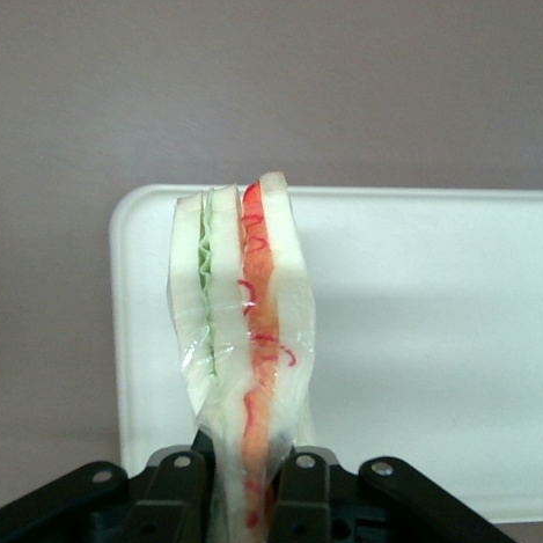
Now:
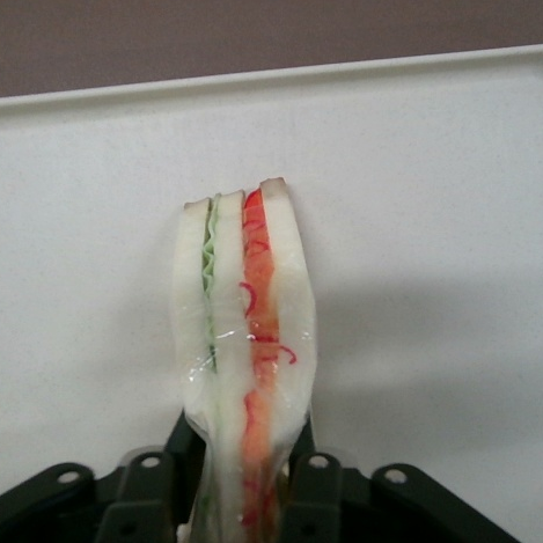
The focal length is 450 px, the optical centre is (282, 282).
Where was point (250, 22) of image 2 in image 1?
[421, 154]
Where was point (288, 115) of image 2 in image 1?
[434, 211]
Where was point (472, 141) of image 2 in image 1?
[539, 240]
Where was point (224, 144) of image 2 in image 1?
[394, 224]
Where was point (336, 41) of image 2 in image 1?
[469, 171]
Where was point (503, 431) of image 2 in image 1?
[530, 417]
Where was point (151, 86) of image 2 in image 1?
[359, 186]
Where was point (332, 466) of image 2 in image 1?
on the gripper
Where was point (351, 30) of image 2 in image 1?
[479, 165]
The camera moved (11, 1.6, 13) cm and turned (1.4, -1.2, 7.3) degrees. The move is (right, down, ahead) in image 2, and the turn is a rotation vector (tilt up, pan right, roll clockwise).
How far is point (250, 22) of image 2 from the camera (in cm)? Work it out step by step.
In image 1: (421, 154)
Lens distortion: small
Corrected for the turn = (421, 154) rotated by (-1.4, 1.2, -7.3) degrees = (414, 148)
Shift in x = 414 − 250 = 164 px
Pixels from centre = 414 − 282 = 132 px
Depth = (focal length × move right − pixels from centre × move ahead) ÷ shift = (450 × 11 − 132 × 13) ÷ 164 = (4950 − 1716) ÷ 164 = 3234 ÷ 164 = 19.7 cm
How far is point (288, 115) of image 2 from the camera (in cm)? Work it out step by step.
In image 1: (434, 211)
Lens distortion: small
Corrected for the turn = (434, 211) rotated by (-1.4, 1.2, -7.3) degrees = (434, 202)
Shift in x = 434 − 288 = 146 px
Pixels from centre = 434 − 282 = 152 px
Depth = (focal length × move right − pixels from centre × move ahead) ÷ shift = (450 × 11 − 152 × 13) ÷ 146 = (4950 − 1976) ÷ 146 = 2974 ÷ 146 = 20.4 cm
